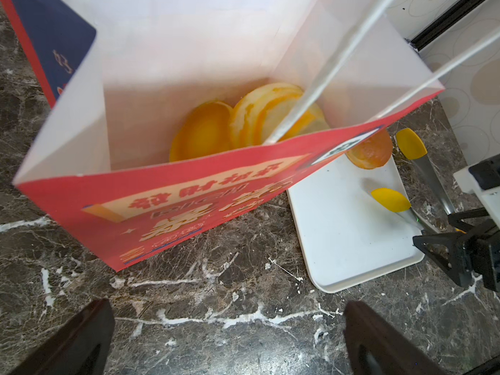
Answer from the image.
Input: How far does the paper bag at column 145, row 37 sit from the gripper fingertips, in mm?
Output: 150 mm
